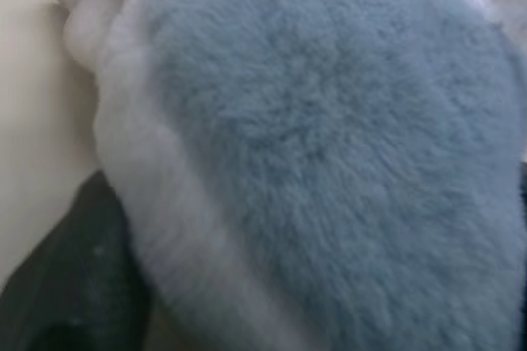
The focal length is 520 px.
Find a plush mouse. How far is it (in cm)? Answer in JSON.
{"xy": [320, 189], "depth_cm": 6.0}
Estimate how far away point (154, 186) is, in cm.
6.7
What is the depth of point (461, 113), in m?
0.07
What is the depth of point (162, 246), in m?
0.07
